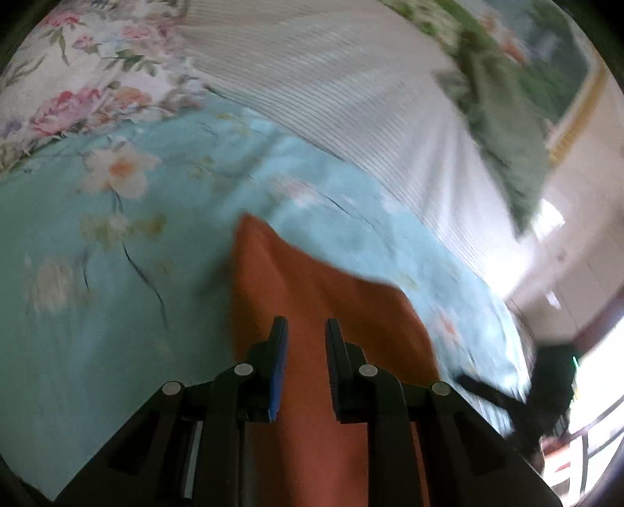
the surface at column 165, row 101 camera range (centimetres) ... 26.2
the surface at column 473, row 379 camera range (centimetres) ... 19.9
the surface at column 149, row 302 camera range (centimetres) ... 14.1
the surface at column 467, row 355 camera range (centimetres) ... 36.0
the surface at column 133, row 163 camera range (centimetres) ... 19.4
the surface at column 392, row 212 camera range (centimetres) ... 46.6
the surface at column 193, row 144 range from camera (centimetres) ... 25.6
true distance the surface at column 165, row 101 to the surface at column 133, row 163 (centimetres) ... 15.8
